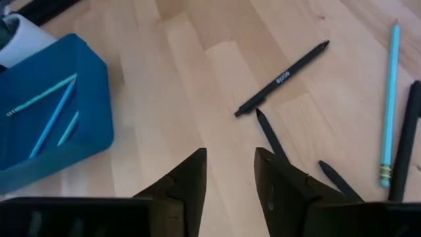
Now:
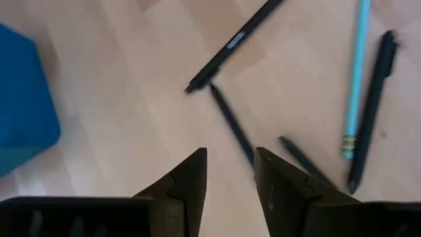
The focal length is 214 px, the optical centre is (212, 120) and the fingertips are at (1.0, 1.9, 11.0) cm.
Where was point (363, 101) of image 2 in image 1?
[398, 136]
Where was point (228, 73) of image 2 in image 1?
[273, 103]
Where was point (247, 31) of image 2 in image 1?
[292, 72]
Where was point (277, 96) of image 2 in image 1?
[317, 126]
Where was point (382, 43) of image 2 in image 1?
[412, 90]
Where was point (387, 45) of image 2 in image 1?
[417, 91]
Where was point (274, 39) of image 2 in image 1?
[316, 79]
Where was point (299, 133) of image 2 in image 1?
[338, 160]
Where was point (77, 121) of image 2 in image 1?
[131, 131]
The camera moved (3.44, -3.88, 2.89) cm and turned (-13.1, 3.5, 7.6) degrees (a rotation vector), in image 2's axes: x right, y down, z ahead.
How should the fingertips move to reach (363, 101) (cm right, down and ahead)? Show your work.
Same point in image 1: (398, 136)
Lens distortion: small
Without the rotation = (398, 136) rotated by (13.1, -3.5, -7.6) degrees = (377, 64)
Shift in y = 64 - 101 = -37 px
Pixels from centre = 64 - 120 = -56 px
Depth = (focal length * move down - pixels from centre * move ahead) / shift = (214 * (-3.88) - (-56) * 2.89) / (-37) = (-830.32 - (-161.84)) / (-37) = -668.48 / (-37) = 18.1 cm
Right of the camera ~ 13.0 cm
Down from the camera ~ -1.7 cm
From the fingertips = (right, down, depth) - fingertips = (13.0, -1.7, 18.1) - (1.0, 1.9, 11.0) = (12.0, -3.6, 7.1) cm
Would the fingertips close on that exact spot? no
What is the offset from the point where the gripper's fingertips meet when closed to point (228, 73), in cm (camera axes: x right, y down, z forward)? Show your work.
Same point in image 1: (273, 103)
Lens distortion: small
Without the rotation = (273, 103) rotated by (13.1, -3.5, -7.6) degrees = (256, 45)
Shift in x = 256 - 228 = 28 px
Pixels from centre = 256 - 212 = 44 px
Depth = (focal length * move right - pixels from centre * move ahead) / shift = (214 * 3.44 - 44 * 2.89) / 28 = (736.16 - 127.16) / 28 = 609 / 28 = 21.8 cm
Right of the camera = (x - centre x) * depth / focal length = (228 - 212) * 21.8 / 214 = 1.6 cm
Down from the camera = (y - centre y) * depth / focal length = (73 - 120) * 21.8 / 214 = -4.8 cm
From the fingertips = (right, down, depth) - fingertips = (1.6, -4.8, 21.8) - (1.0, 1.9, 11.0) = (0.6, -6.7, 10.8) cm
Would the fingertips close on that exact spot? no
